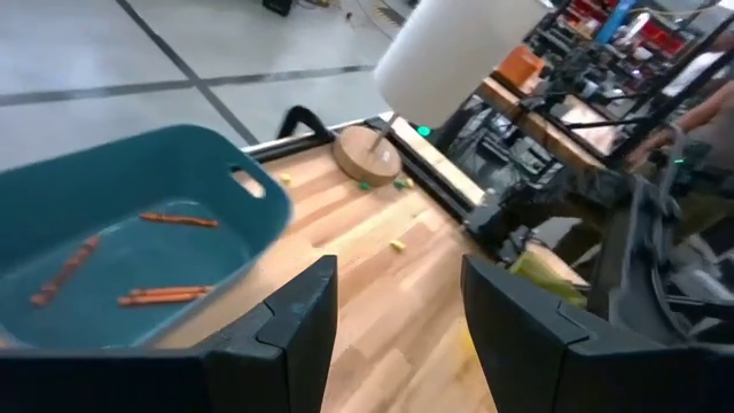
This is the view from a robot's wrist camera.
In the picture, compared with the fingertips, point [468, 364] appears lower.
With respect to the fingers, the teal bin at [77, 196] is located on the left.
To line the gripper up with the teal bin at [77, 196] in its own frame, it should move 0.32 m to the left and 0.06 m down.
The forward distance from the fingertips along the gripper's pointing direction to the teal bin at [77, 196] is 0.27 m.
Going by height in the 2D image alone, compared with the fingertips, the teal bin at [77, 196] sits higher.
